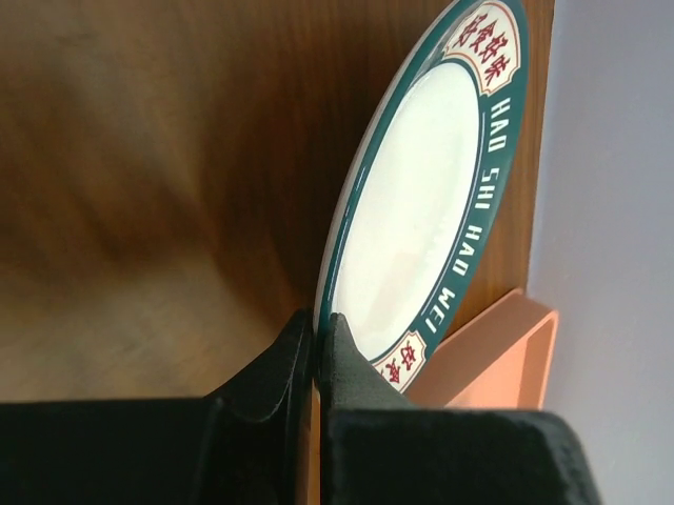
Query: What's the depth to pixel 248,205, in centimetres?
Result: 17.1 centimetres
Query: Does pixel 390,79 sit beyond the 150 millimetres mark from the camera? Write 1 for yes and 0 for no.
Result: 1
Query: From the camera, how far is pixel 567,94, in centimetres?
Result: 28.8 centimetres
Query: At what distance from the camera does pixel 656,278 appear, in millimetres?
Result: 291 millimetres
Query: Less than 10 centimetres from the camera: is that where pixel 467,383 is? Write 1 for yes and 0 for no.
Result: 0
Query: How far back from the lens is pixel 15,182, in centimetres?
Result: 12.0 centimetres
